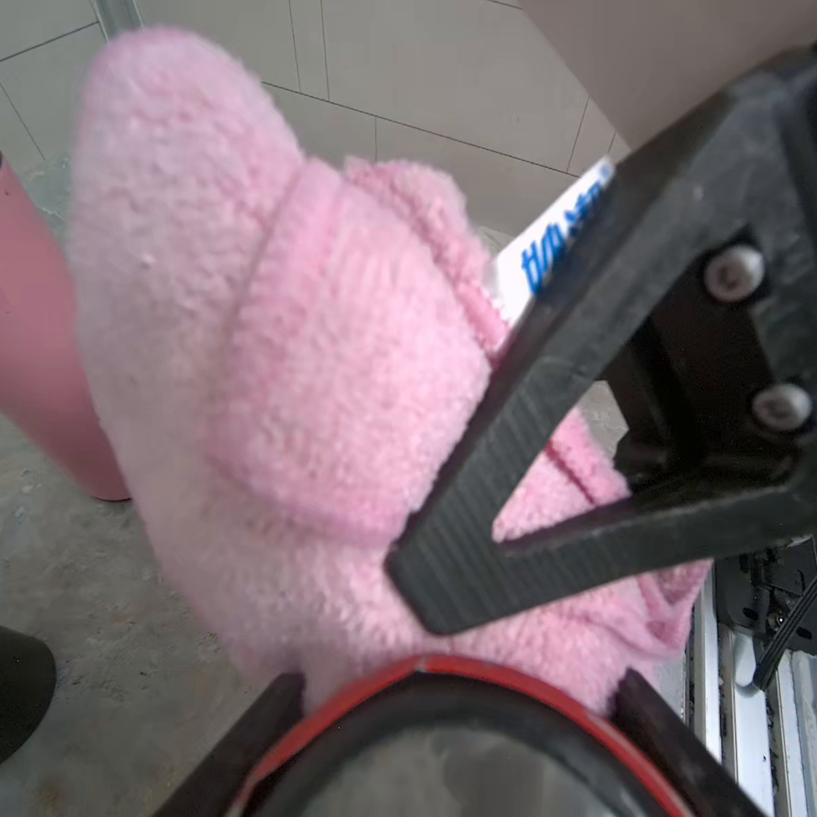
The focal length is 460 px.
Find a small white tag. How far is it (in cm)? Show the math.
Pixel: (526, 262)
Edges: (495, 302), (610, 160)
Size in pixels = √((610 - 495)² + (302 - 160)²) = 183 px
Actual size ≈ 3.0 cm
Distance from the camera = focal length × actual size / size in pixels = 460 × 3.0 / 183 = 7.5 cm
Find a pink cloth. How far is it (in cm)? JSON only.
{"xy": [295, 330], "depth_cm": 5.6}
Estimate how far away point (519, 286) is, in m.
0.070
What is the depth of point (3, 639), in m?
0.221
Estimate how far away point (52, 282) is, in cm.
20.3
